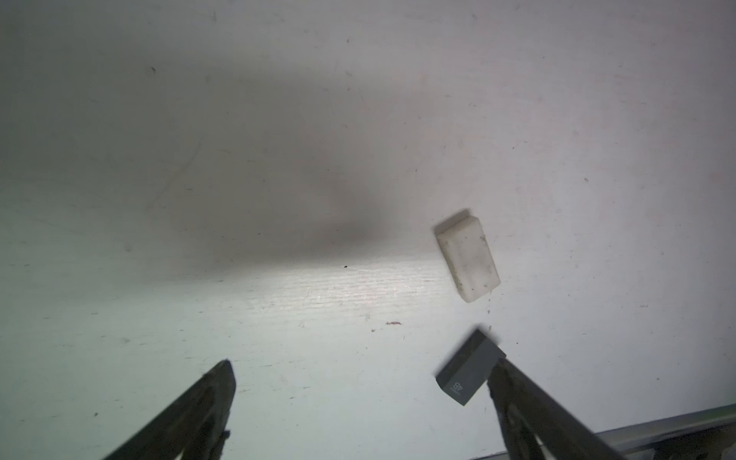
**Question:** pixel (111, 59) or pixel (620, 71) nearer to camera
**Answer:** pixel (111, 59)

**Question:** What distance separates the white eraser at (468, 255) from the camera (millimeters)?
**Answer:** 150 mm

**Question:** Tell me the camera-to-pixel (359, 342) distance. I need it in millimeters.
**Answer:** 159 mm

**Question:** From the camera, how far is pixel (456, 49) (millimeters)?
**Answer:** 133 mm

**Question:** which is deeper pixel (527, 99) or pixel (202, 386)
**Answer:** pixel (527, 99)

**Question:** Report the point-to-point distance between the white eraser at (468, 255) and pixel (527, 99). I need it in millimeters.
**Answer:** 89 mm

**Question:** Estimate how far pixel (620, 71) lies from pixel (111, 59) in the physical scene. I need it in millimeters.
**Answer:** 264 mm

